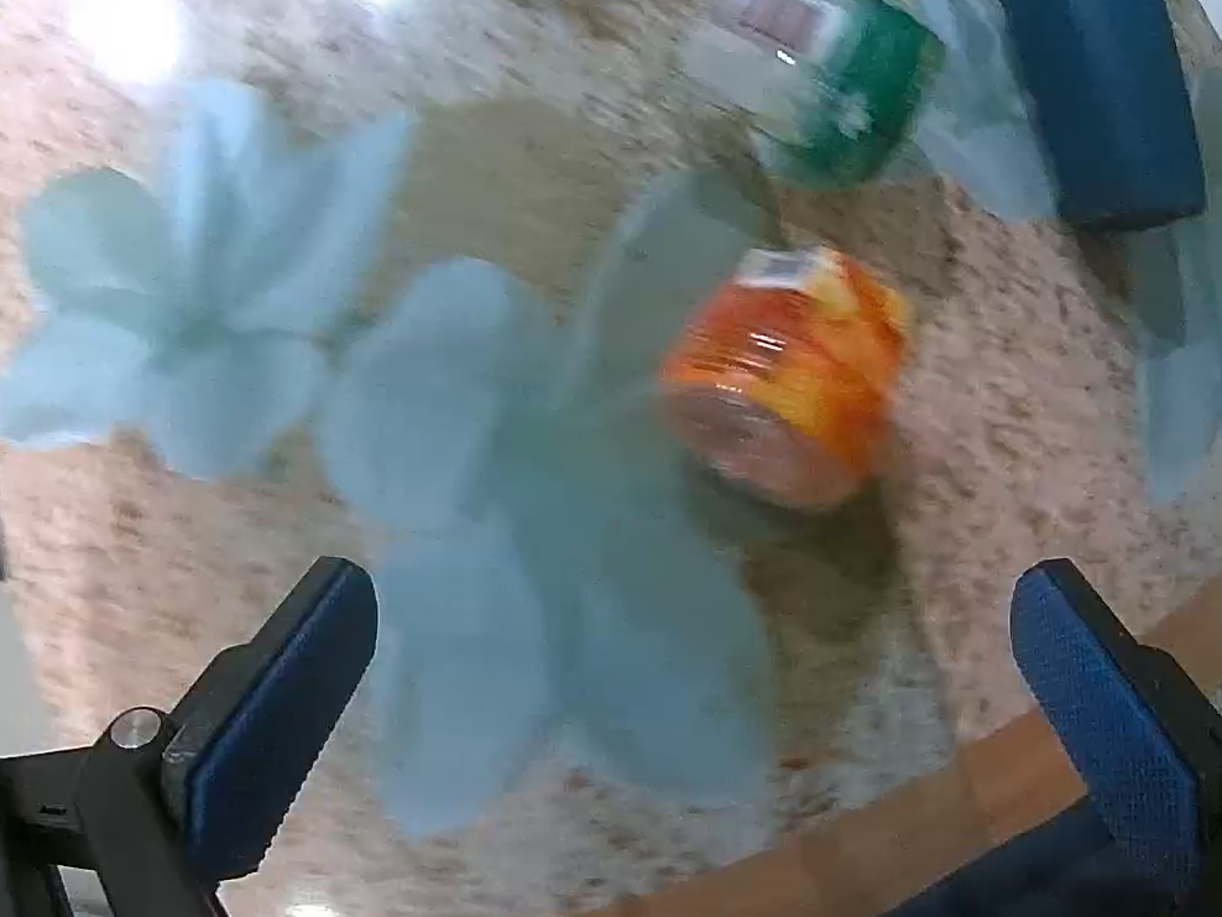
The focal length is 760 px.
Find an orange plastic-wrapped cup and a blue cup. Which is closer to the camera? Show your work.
Orange plastic-wrapped cup: pixel (779, 378), depth ≈ 19.0 cm
Blue cup: pixel (1102, 82), depth ≈ 25.2 cm
Compare the depths: 19.0 < 25.2
Answer: orange plastic-wrapped cup
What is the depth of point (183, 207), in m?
0.225
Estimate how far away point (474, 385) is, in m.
0.236
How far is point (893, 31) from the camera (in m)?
0.219
